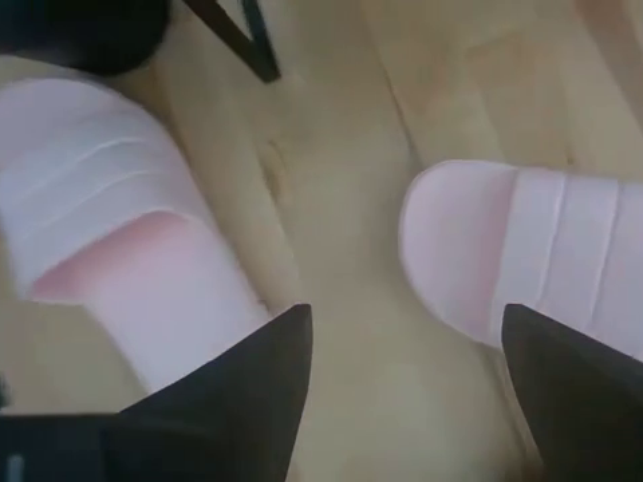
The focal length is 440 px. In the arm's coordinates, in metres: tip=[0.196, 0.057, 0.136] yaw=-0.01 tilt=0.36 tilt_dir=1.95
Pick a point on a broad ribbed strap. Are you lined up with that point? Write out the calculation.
Broad ribbed strap: at (588, 222)
Going straight down, the gripper lands at: (426, 268)
Error right in the picture: about 0.074 m
Error up in the picture: about 0.027 m
Picture right, in the arm's axes = (cos(yaw), sin(yaw)) = (cos(-0.01), sin(-0.01)) = (1.000, -0.010)
Picture up, in the arm's axes = (-sin(yaw), cos(yaw)) = (0.010, 1.000)
Move = error right * picture right + error up * picture up = 0.074 * (1.000, -0.010) + 0.027 * (0.010, 1.000) = (0.074, 0.026) m
Target = tip + move = (0.196, 0.057) + (0.074, 0.026) = (0.270, 0.083) m
Distance to move = sqrt(0.074^2 + 0.026^2) = 0.078 m
Lined up (within 0.02 m)? 0.078 >= 0.02, so no
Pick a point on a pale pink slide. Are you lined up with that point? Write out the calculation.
Pale pink slide: at (118, 249)
Going straight down, the gripper lands at: (426, 268)
Error right in the picture: about -0.170 m
Error up in the picture: about 0.010 m
Picture right, in the arm's axes = (cos(yaw), sin(yaw)) = (cos(-0.01), sin(-0.01)) = (1.000, -0.010)
Picture up, in the arm's axes = (-sin(yaw), cos(yaw)) = (0.010, 1.000)
Move = error right * picture right + error up * picture up = -0.170 * (1.000, -0.010) + 0.010 * (0.010, 1.000) = (-0.170, 0.012) m
Target = tip + move = (0.196, 0.057) + (-0.170, 0.012) = (0.026, 0.069) m
Distance to move = sqrt((-0.170)^2 + 0.012^2) = 0.170 m
Lined up (within 0.02 m)? 0.170 >= 0.02, so no
